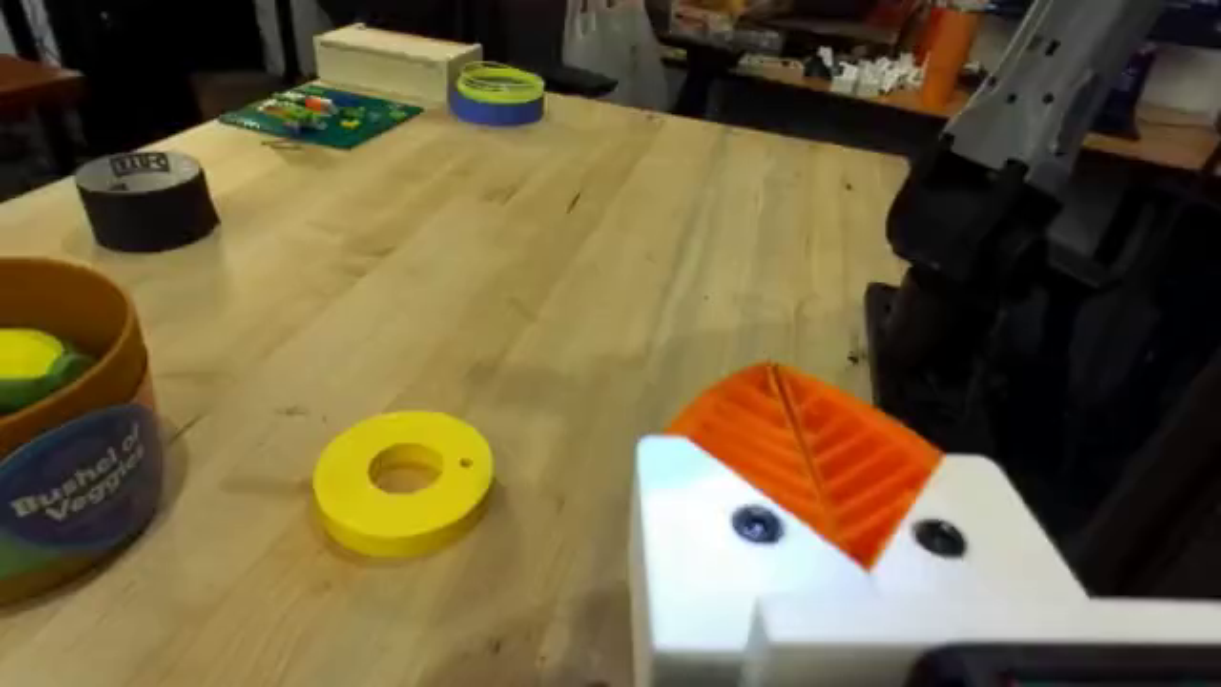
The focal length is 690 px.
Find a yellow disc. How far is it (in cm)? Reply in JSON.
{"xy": [384, 523], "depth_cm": 32.5}
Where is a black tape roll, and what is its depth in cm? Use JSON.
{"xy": [145, 199], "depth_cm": 51.0}
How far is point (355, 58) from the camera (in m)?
0.895
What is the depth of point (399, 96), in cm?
88.7
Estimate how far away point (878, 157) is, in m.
0.873
